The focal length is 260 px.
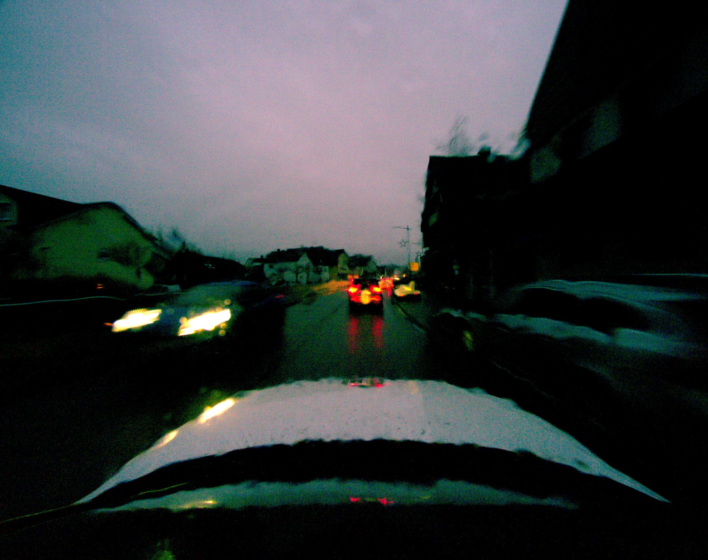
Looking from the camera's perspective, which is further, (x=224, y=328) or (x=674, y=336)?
(x=224, y=328)

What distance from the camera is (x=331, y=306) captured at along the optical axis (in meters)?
15.2

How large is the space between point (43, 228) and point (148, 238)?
889 cm

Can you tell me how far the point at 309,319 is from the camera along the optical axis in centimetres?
1015

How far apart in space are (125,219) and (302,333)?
96.3 ft

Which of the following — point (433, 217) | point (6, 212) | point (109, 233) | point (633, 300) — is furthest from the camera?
point (109, 233)

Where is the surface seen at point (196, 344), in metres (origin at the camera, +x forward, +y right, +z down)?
(4.81, -2.95, 1.18)

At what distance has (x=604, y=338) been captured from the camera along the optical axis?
7.02 feet

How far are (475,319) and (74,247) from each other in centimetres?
3097

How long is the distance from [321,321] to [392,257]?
135 feet

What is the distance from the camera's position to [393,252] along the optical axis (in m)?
49.8

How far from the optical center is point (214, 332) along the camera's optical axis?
493 cm

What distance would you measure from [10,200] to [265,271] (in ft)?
169

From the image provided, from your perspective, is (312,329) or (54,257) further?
(54,257)

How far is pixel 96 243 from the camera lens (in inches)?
925

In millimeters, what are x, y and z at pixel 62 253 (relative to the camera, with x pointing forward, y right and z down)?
(21011, -23472, -1926)

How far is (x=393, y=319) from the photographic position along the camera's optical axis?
9.92m

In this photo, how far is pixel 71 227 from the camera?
71.0 feet

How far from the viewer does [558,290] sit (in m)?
2.94

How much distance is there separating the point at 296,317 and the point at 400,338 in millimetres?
4955

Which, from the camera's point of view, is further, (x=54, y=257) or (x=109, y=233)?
(x=109, y=233)

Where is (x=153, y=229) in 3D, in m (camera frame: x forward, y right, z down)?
(34.27, -26.62, -6.30)

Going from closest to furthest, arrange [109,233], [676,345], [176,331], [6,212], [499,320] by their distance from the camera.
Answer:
[676,345]
[499,320]
[176,331]
[6,212]
[109,233]
